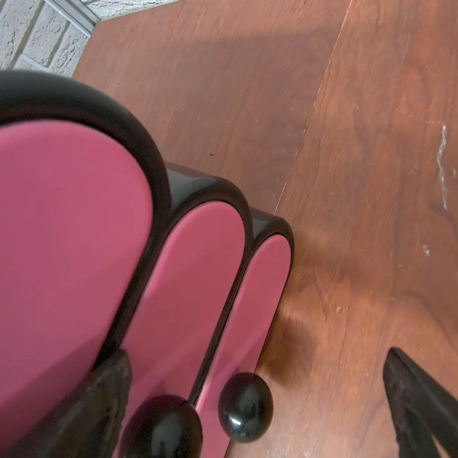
Would cropping away the right half of this picture keep the part of the shut drawers at (x=7, y=244) in view? Return JSON.
=> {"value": "yes"}
If the camera panned left, would the shut drawers at (x=7, y=244)'s distance from the centre of the view grow? Return JSON.
=> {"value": "no"}
